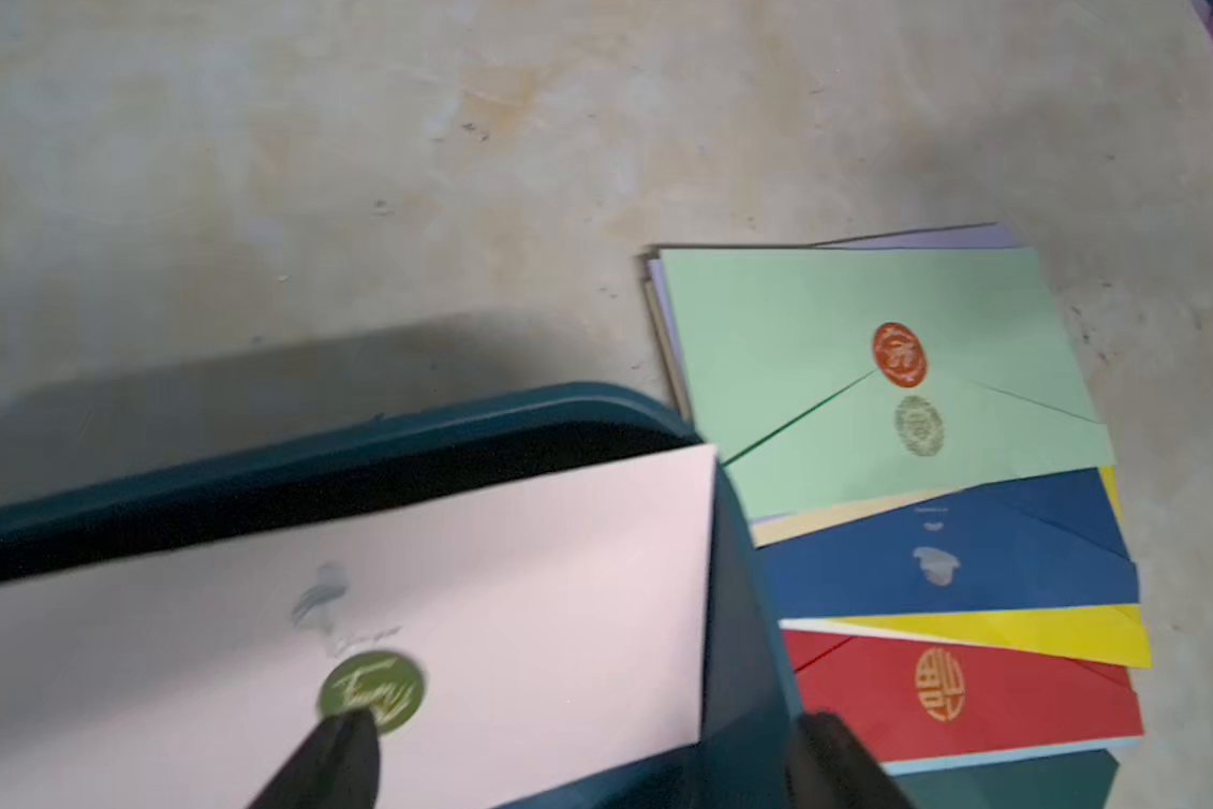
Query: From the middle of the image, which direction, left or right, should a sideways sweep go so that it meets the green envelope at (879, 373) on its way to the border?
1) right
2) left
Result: 1
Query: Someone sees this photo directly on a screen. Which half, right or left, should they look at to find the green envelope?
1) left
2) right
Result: 2
